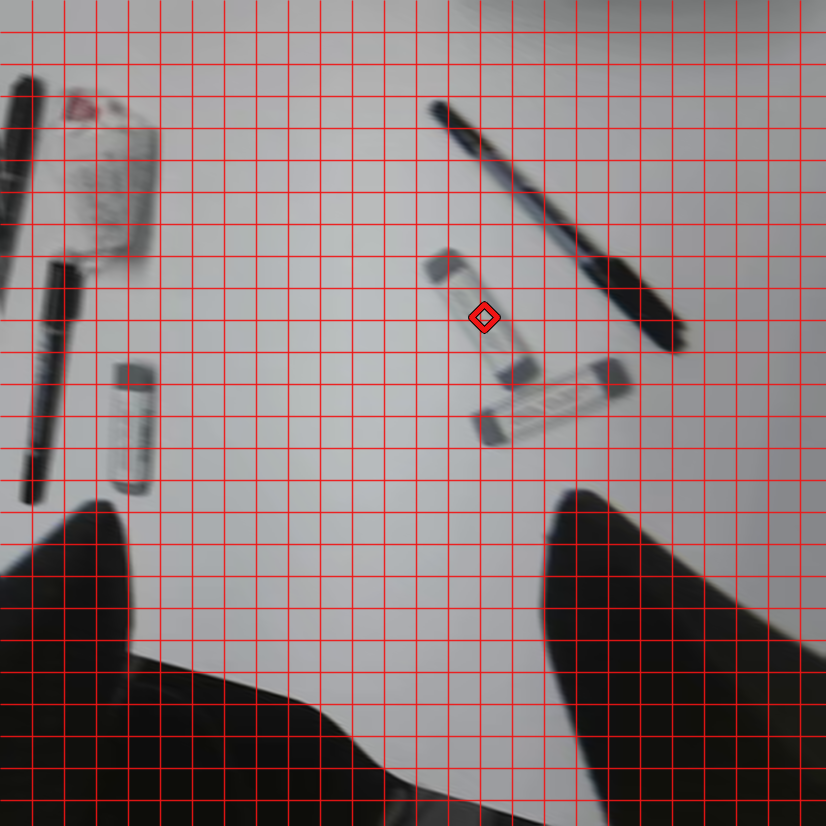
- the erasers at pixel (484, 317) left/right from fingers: 6.4 centimetres to the right
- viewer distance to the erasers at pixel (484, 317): 35.0 centimetres
